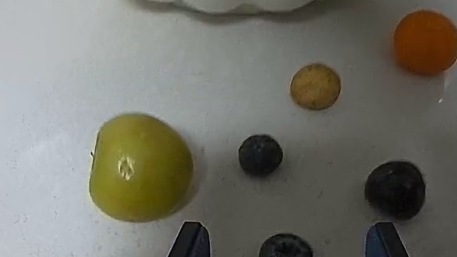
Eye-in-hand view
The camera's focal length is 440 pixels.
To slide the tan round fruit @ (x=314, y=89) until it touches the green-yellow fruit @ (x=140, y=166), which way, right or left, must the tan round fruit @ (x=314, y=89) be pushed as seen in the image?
Left
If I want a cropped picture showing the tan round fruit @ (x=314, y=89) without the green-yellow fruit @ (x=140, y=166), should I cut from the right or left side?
Left
